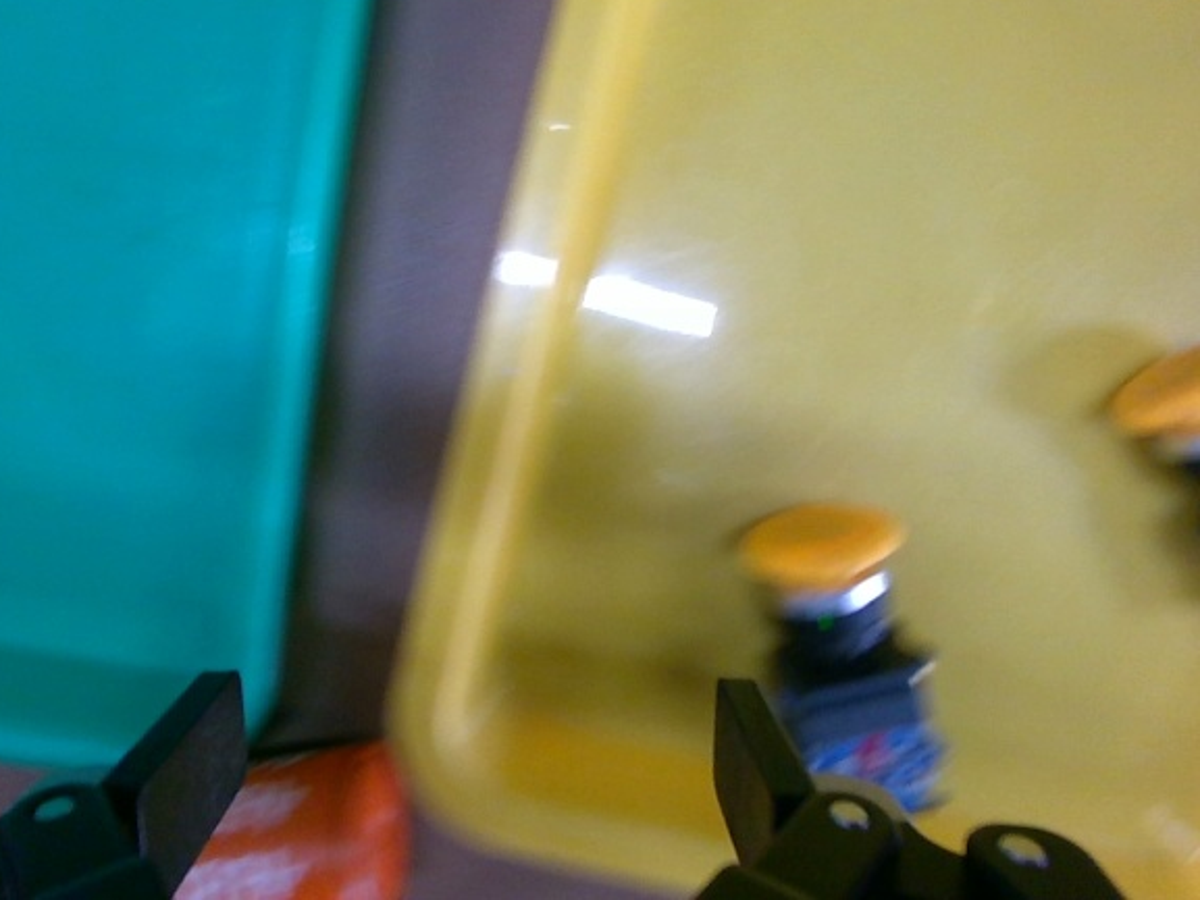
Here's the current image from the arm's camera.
- the yellow-orange cap located at [810, 547] span across (cm): 4
